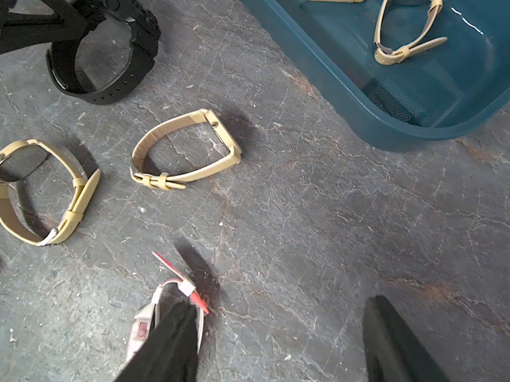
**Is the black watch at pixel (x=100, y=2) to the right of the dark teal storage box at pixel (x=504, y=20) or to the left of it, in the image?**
left

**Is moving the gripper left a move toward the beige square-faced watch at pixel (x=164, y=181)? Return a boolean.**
true

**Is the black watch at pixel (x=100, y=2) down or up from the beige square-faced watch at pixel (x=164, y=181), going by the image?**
up

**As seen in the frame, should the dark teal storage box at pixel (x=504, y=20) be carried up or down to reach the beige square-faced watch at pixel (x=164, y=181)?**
down

